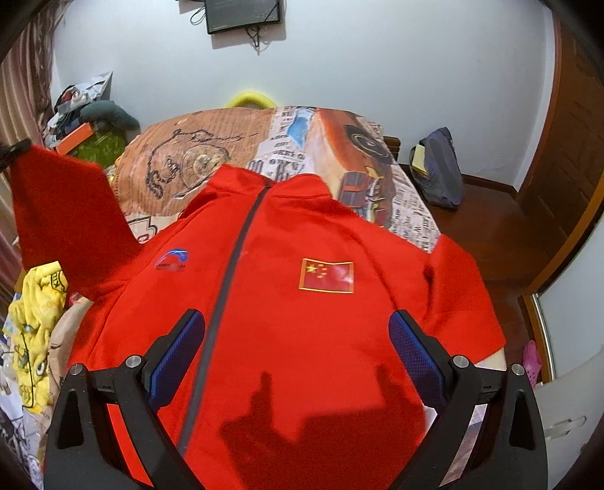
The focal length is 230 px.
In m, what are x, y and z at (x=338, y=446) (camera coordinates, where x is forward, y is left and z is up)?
(0.131, -0.034, -0.156)

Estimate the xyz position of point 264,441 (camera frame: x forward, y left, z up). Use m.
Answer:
(0.138, 0.025, -0.155)

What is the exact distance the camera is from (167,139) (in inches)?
19.77

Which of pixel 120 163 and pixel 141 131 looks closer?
pixel 120 163

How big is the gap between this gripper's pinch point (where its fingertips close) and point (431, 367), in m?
0.080

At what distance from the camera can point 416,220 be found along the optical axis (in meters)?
0.375

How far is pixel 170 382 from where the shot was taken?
2.69 inches

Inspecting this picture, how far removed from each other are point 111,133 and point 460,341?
1.920 metres

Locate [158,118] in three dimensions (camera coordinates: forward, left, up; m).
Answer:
(1.193, 0.923, 0.882)

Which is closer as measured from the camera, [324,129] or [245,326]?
[245,326]

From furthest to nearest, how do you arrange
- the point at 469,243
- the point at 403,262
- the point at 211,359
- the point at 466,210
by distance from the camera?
1. the point at 466,210
2. the point at 469,243
3. the point at 403,262
4. the point at 211,359

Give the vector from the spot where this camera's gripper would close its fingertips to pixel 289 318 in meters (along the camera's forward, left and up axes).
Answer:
(0.094, 0.006, -0.032)

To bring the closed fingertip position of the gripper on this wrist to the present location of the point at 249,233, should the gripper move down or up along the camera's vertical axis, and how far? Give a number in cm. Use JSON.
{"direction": "up", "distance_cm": 5.7}

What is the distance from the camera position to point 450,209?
1.159 m

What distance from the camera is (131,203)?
479mm

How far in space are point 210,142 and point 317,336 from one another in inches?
21.58

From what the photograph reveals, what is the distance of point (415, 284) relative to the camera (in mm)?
249

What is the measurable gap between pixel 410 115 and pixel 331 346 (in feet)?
4.706

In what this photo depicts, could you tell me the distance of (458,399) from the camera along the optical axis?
0.047 meters

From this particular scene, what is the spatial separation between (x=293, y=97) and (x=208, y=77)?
531 millimetres

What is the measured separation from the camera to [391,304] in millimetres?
227

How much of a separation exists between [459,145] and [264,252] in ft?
5.342

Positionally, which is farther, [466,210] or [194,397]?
[466,210]

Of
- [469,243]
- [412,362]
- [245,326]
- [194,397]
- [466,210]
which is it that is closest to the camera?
[412,362]

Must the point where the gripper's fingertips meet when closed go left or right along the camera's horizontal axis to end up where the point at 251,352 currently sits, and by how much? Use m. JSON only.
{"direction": "left", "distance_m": 0.041}

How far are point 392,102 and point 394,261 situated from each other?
125.5 cm

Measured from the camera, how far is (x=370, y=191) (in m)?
0.437
